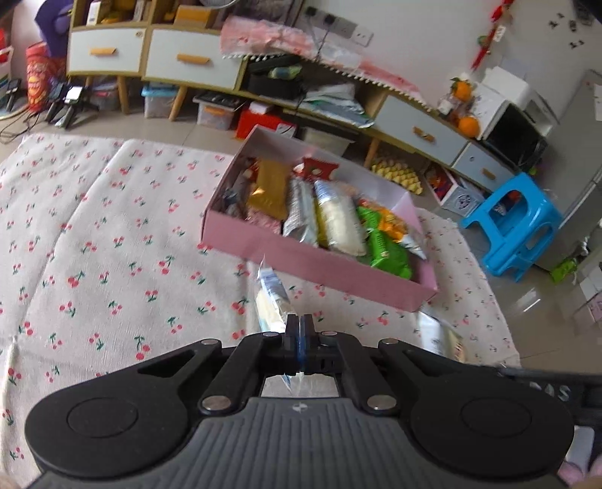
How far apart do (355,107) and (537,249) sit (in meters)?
1.151

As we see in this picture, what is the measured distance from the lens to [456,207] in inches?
50.24

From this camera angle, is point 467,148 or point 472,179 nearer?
point 467,148

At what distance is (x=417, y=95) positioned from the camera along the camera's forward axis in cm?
90.4

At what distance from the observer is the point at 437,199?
1.304 m

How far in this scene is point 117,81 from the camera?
75.8cm

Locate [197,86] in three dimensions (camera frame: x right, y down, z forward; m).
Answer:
(-0.366, -0.611, 0.833)

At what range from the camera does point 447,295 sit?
34.1cm

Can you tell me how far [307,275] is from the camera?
0.879 ft

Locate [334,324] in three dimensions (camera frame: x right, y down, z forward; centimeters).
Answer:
(3.3, 6.4, 25.3)

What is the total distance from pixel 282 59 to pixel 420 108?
0.562 metres

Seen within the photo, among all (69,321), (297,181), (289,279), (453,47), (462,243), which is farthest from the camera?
(453,47)

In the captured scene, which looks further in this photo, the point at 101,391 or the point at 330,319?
the point at 330,319

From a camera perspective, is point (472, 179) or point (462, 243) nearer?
point (462, 243)

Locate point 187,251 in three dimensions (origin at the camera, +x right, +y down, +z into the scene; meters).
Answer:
(-0.101, -0.004, 0.240)

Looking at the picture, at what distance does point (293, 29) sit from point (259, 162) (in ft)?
2.840

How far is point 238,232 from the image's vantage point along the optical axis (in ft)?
0.768

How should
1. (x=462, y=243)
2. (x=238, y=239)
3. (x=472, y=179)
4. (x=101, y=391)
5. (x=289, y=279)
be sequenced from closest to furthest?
(x=101, y=391)
(x=238, y=239)
(x=289, y=279)
(x=462, y=243)
(x=472, y=179)

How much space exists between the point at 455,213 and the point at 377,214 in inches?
49.12

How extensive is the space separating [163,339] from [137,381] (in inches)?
5.54

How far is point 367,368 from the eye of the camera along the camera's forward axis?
76 mm

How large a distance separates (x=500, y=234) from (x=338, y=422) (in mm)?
1354

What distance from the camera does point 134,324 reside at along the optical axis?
0.182 m
